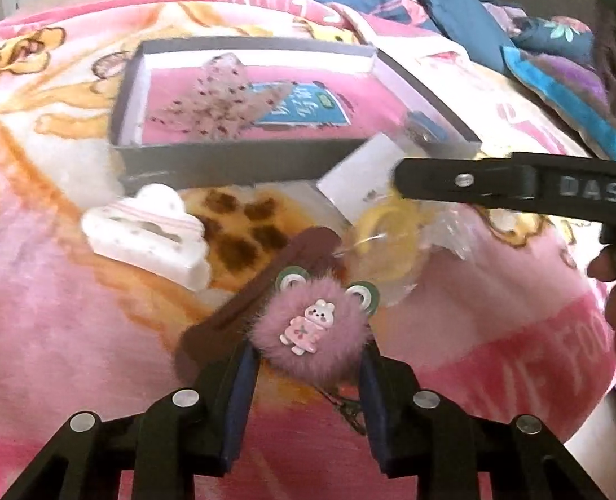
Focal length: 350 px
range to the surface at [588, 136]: 49.6 cm.
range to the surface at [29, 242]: 16.7 cm.
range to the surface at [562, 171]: 8.1 cm.
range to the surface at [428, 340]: 18.2 cm.
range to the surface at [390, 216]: 16.2 cm.
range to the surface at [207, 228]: 20.3 cm.
